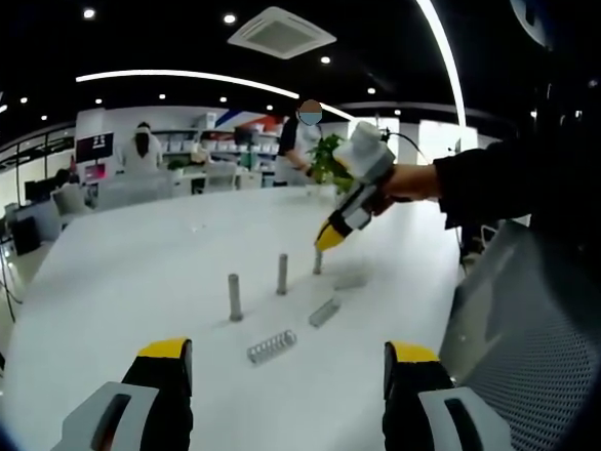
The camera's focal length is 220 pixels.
Estimate the camera's range to the point at (303,321). Around 24.2 centimetres.
How far from the camera would you say the point at (462,282) is? Around 33.3 centimetres.
Between the point at (263,115) and the point at (388,376), what's closest to the camera? The point at (388,376).
